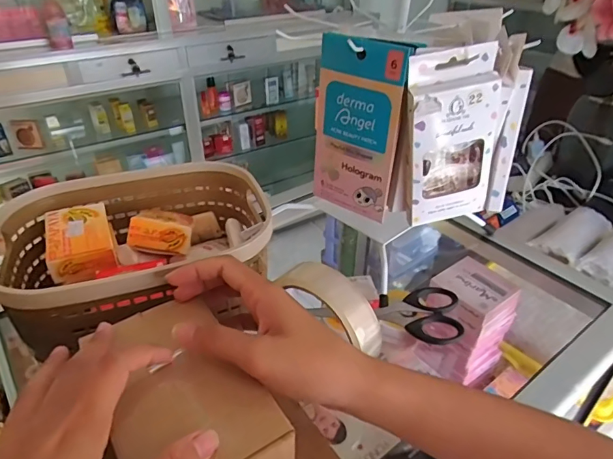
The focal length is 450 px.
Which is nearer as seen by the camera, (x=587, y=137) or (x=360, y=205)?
(x=360, y=205)

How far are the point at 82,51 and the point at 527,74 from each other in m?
1.503

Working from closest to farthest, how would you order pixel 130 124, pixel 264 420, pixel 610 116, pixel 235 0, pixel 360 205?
pixel 264 420 < pixel 360 205 < pixel 610 116 < pixel 130 124 < pixel 235 0

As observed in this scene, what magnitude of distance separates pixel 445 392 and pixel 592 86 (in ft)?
3.098

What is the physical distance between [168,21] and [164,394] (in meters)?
1.703

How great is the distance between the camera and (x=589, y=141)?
1.032m

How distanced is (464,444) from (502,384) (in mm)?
342

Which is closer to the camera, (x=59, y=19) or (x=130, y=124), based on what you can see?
(x=59, y=19)

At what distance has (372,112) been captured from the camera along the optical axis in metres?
0.355

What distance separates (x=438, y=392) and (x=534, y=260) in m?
0.281

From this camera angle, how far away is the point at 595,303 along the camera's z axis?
0.443 m

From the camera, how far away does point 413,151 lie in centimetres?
35.4

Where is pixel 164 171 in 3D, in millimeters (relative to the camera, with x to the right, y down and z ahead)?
(-139, -56, 442)

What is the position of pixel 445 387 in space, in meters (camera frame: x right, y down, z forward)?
(0.085, 0.097, 0.278)

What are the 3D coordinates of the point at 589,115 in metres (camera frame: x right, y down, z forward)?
(0.651, -0.264, 1.040)

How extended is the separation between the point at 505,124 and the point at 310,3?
208.4 centimetres

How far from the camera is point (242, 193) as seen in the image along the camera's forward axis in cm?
44.9

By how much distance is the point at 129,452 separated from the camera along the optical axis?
23.1 centimetres

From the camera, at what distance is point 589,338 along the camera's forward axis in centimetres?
56.9

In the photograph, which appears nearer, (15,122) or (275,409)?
(275,409)

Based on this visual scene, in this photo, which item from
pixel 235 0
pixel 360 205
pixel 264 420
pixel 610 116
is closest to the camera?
pixel 264 420

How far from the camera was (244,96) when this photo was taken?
1.937 metres

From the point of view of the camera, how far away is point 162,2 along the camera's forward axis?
5.313ft
